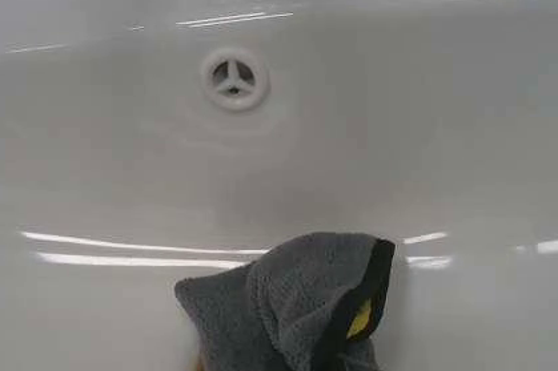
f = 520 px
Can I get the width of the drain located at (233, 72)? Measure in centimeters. 2.8 cm
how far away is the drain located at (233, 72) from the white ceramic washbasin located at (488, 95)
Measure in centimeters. 10.5 cm
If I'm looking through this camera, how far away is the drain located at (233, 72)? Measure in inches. 8.6 in
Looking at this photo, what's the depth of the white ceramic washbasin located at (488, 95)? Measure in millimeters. 211 mm
